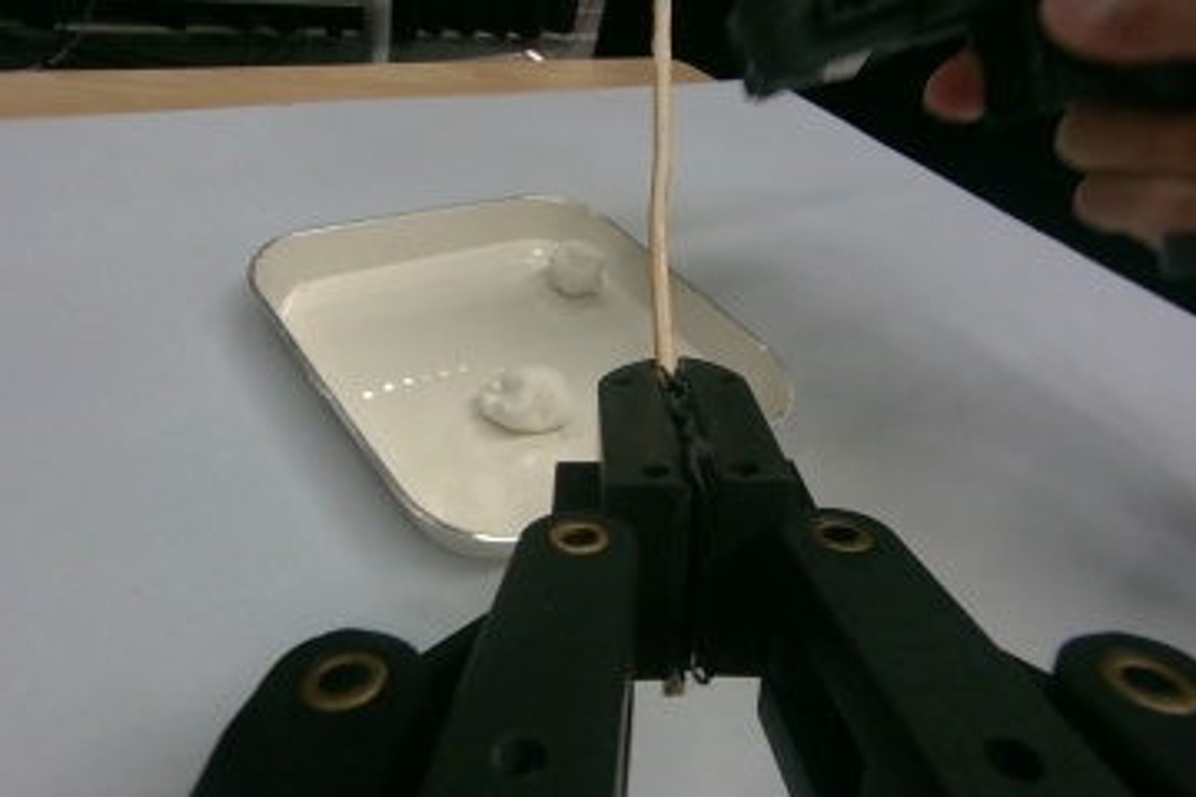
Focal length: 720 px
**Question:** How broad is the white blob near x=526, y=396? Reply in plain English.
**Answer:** The true width of the white blob near x=526, y=396 is 20 mm.

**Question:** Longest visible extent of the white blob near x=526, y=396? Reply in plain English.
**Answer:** Along its longest axis, the white blob near x=526, y=396 measures 31 mm.

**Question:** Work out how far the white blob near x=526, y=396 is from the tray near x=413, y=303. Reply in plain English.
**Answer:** The straight-line distance between the white blob near x=526, y=396 and the tray near x=413, y=303 is 70 mm.

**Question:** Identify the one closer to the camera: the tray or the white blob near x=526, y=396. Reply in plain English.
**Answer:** In this photo, of the tray and the white blob near x=526, y=396, the one closer to the camera is the white blob.

